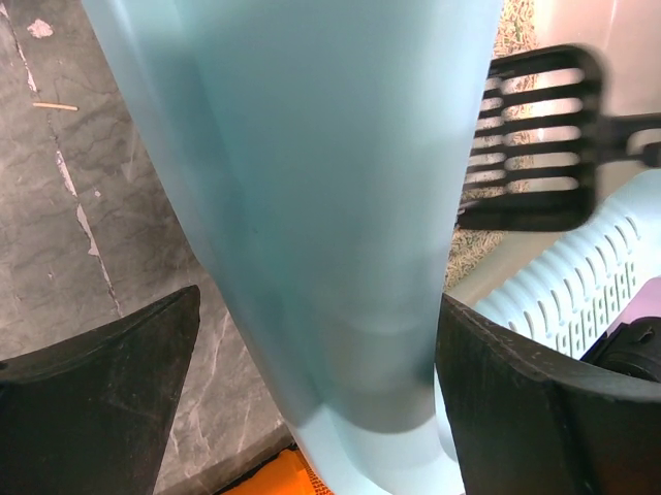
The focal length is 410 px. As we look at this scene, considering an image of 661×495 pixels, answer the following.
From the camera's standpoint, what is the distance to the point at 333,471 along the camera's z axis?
0.161 meters

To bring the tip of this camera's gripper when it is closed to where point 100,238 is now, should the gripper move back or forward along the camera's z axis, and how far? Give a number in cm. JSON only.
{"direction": "forward", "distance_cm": 2.4}

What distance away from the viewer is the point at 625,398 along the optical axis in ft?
0.163

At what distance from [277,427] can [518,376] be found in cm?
21.9

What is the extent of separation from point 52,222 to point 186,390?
0.359ft

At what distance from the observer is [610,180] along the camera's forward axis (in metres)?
0.290

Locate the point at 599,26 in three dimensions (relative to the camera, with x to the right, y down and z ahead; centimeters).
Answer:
(18.8, -15.6, 27.8)

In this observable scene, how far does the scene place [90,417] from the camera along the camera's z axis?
82mm

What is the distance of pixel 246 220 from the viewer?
0.361ft

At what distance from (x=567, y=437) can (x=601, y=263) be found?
230 millimetres

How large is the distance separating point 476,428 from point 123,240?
15.9 cm

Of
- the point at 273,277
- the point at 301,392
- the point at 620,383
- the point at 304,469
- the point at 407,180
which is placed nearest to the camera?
the point at 620,383

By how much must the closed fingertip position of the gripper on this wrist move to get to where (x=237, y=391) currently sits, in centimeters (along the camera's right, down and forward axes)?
(-4.8, 6.5, 8.7)

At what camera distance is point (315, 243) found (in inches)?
4.19

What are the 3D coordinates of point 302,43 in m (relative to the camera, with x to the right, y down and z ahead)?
(-0.006, -0.043, 0.083)

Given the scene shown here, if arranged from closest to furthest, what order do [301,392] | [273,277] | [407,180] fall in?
1. [407,180]
2. [273,277]
3. [301,392]

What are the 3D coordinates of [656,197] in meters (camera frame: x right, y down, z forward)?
(0.214, -0.035, 0.262)

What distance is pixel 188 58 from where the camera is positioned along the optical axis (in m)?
0.091

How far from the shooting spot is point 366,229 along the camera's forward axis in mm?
101

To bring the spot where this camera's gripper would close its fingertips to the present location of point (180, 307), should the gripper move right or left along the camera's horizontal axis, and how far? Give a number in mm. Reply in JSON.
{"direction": "left", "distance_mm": 42}

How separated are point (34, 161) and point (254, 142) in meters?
0.110

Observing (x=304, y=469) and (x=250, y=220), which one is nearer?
(x=250, y=220)

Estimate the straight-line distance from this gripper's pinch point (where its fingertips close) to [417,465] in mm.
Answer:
78

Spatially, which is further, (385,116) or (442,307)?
(442,307)

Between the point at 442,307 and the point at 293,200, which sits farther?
the point at 442,307

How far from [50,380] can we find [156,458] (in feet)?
0.186

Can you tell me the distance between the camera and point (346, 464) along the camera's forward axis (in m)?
0.159
